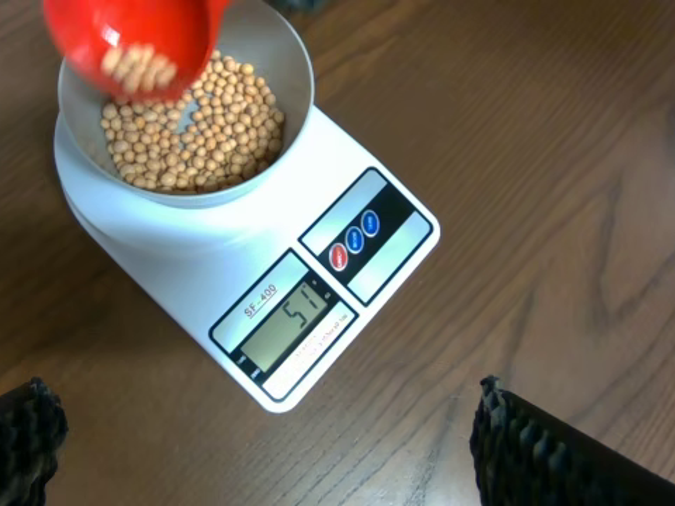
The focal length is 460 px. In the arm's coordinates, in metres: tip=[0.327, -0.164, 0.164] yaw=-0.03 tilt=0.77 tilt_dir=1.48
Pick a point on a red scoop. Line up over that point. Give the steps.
Red scoop: pixel (94, 26)
Going straight down, the gripper lands at: (252, 404)
Gap right in the image ≈ -0.069 m
Gap up in the image ≈ 0.146 m
Image right, in the arm's axes = (cos(yaw), sin(yaw)) = (cos(-0.03), sin(-0.03)) = (1.000, -0.030)
Image up, in the arm's axes = (-sin(yaw), cos(yaw)) = (0.030, 1.000)
Move = gap right · image right + gap up · image up = -0.069 · (1.000, -0.030) + 0.146 · (0.030, 1.000) = (-0.065, 0.148) m
Goal = tip + move = (0.327, -0.164) + (-0.065, 0.148) = (0.262, -0.016) m
Length of the move = √((-0.065)² + 0.148²) = 0.162 m
Lined up before the move (within 0.02 m)? 0.162 ≥ 0.02, so no
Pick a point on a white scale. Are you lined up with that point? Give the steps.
White scale: pixel (273, 269)
Going straight down, the gripper lands at: (252, 404)
Gap right in the image ≈ 0.010 m
Gap up in the image ≈ 0.073 m
Image right, in the arm's axes = (cos(yaw), sin(yaw)) = (cos(-0.03), sin(-0.03)) = (1.000, -0.030)
Image up, in the arm's axes = (-sin(yaw), cos(yaw)) = (0.030, 1.000)
Move = gap right · image right + gap up · image up = 0.010 · (1.000, -0.030) + 0.073 · (0.030, 1.000) = (0.012, 0.073) m
Goal = tip + move = (0.327, -0.164) + (0.012, 0.073) = (0.339, -0.091) m
Length of the move = √(0.012² + 0.073²) = 0.074 m
Lined up (within 0.02 m)? 0.074 ≥ 0.02, so no
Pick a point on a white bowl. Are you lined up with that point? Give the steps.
White bowl: pixel (260, 40)
Going straight down, the gripper lands at: (252, 404)
Gap right in the image ≈ -0.002 m
Gap up in the image ≈ 0.186 m
Image right, in the arm's axes = (cos(yaw), sin(yaw)) = (cos(-0.03), sin(-0.03)) = (1.000, -0.030)
Image up, in the arm's axes = (-sin(yaw), cos(yaw)) = (0.030, 1.000)
Move = gap right · image right + gap up · image up = -0.002 · (1.000, -0.030) + 0.186 · (0.030, 1.000) = (0.004, 0.186) m
Goal = tip + move = (0.327, -0.164) + (0.004, 0.186) = (0.331, 0.022) m
Length of the move = √(0.004² + 0.186²) = 0.186 m
Lined up (within 0.02 m)? 0.186 ≥ 0.02, so no
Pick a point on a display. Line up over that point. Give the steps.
Display: pixel (301, 308)
Going straight down, the gripper lands at: (252, 404)
Gap right in the image ≈ 0.025 m
Gap up in the image ≈ 0.052 m
Image right, in the arm's axes = (cos(yaw), sin(yaw)) = (cos(-0.03), sin(-0.03)) = (1.000, -0.030)
Image up, in the arm's axes = (-sin(yaw), cos(yaw)) = (0.030, 1.000)
Move = gap right · image right + gap up · image up = 0.025 · (1.000, -0.030) + 0.052 · (0.030, 1.000) = (0.027, 0.051) m
Goal = tip + move = (0.327, -0.164) + (0.027, 0.051) = (0.354, -0.113) m
Length of the move = √(0.027² + 0.051²) = 0.058 m
Lined up before the move (within 0.02 m)? 0.058 ≥ 0.02, so no
